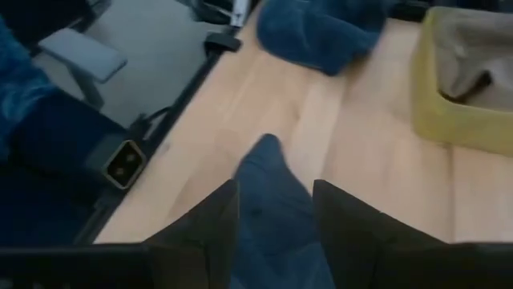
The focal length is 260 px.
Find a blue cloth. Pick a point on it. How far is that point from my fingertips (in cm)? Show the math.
Where the fingertips would meet: at (281, 190), depth ≈ 10.9 cm
Blue cloth: at (317, 32), depth ≈ 37.1 cm
Ahead = object depth − fingertip depth = 37.1 − 10.9 = 26.2 cm
Right of the fingertips ≈ 7.8 cm
Down from the fingertips ≈ -18.0 cm
Distance = √(ahead² + right² + down²) = √(26.2² + 7.8² + (-18.0)²) = 32.7 cm
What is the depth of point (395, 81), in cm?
36.9
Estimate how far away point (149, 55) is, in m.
1.574
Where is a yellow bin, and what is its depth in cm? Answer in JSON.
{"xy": [460, 124], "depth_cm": 27.7}
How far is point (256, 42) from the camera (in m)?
0.432
